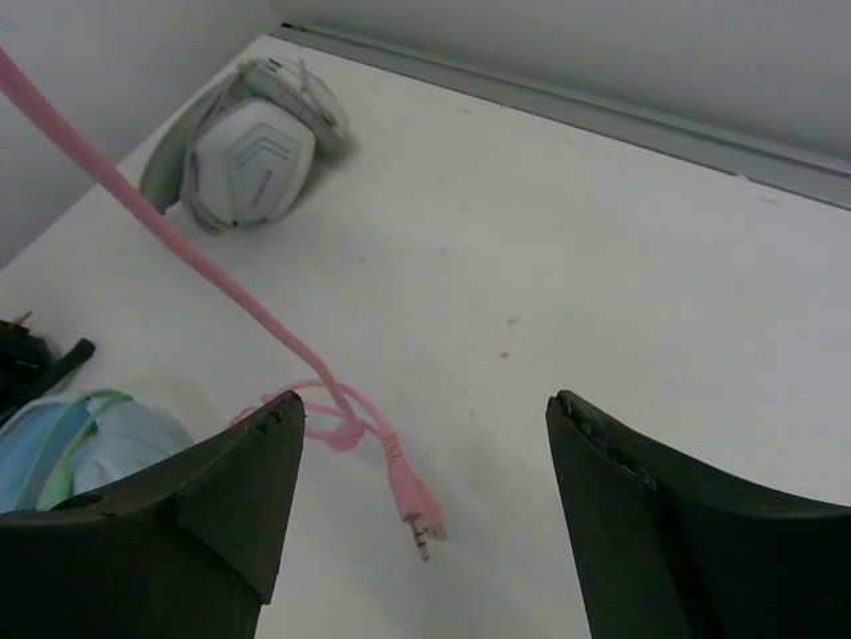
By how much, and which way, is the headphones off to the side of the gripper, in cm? left: 16.5
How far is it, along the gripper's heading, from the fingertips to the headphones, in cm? 30.8
